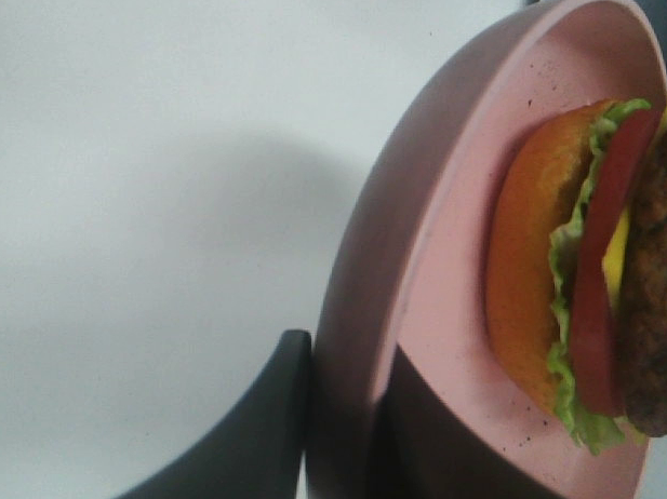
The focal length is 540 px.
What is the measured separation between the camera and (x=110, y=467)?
0.29 metres

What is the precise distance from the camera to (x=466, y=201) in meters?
0.15

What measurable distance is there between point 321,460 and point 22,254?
0.20 meters

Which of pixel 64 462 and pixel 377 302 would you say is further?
pixel 64 462

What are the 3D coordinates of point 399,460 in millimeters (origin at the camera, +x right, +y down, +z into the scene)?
(9, 29, 76)

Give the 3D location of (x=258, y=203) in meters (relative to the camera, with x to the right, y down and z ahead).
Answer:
(-0.043, -0.027, 0.311)

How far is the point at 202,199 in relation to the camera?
0.29m

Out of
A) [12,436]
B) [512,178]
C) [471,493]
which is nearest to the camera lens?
[471,493]

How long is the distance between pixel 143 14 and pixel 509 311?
20.6 cm

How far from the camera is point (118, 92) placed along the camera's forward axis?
247 millimetres

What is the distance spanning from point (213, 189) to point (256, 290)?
0.231 ft

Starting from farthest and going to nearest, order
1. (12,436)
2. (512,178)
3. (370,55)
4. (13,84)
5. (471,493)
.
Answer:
(370,55) → (12,436) → (13,84) → (512,178) → (471,493)

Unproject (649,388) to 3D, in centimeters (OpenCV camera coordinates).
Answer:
(7.3, 3.2, 12.8)

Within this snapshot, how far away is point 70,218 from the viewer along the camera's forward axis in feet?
0.81

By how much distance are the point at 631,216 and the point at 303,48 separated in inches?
8.65

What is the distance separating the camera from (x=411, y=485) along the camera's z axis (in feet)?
0.22

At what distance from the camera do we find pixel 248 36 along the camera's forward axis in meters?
0.28

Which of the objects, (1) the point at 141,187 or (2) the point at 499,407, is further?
(1) the point at 141,187

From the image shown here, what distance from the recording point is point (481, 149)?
150 mm

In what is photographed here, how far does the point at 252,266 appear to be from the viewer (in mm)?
320

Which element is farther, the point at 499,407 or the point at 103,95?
the point at 103,95

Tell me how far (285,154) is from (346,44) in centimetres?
7.7

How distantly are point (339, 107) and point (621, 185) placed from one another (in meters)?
0.22
